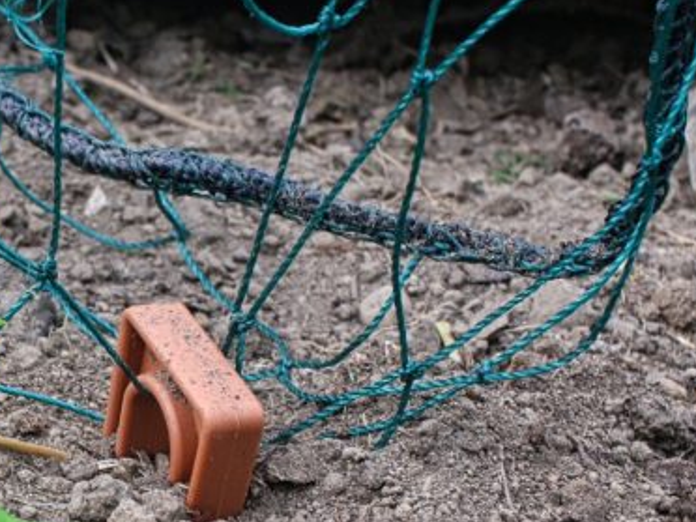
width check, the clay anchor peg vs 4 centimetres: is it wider no
